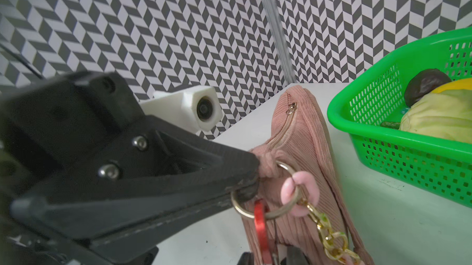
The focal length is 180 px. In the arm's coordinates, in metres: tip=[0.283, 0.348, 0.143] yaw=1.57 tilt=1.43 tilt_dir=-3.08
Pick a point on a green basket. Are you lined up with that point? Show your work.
Green basket: at (402, 139)
Where the gripper would land if lowered straight down: (262, 255)
Offset right in the picture ≈ 0.130 m
Offset up in the picture ≈ 0.099 m
Picture right, in the arm's axes = (cos(yaw), sin(yaw)) = (cos(1.57), sin(1.57)) = (0.001, 1.000)
Picture up, in the arm's axes = (-sin(yaw), cos(yaw)) = (-1.000, 0.001)
Move = offset right × picture right + offset up × picture up = 0.130 × (0.001, 1.000) + 0.099 × (-1.000, 0.001) = (-0.099, 0.130) m
Target = tip + move = (0.283, 0.348) + (-0.099, 0.130) = (0.184, 0.478) m
Distance to move = √((-0.099)² + 0.130²) = 0.163 m
Lined up (within 0.02 m)? 0.163 ≥ 0.02, so no
